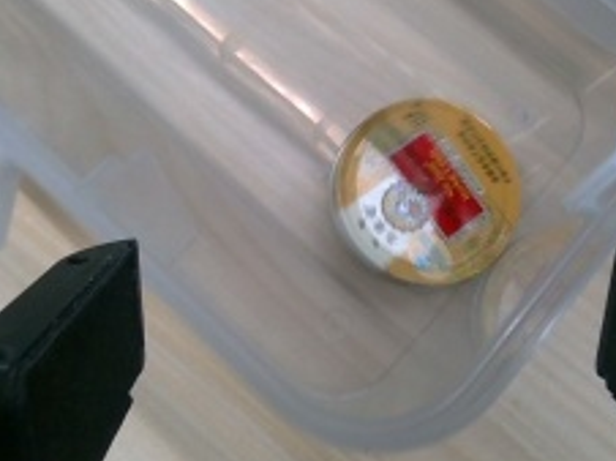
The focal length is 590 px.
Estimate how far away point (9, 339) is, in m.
0.068
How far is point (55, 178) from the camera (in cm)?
13.8
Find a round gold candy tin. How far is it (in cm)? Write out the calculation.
Location: (426, 186)
Edge pixels: (342, 150), (510, 234)
Size in the image = sqrt((510 - 342)^2 + (234 - 150)^2) = 188 px
Physical size ≈ 6.7 cm
Distance from the camera = focal length * physical size / size in the image = 590 * 6.7 / 188 = 21.0 cm
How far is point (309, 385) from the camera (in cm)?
22.5
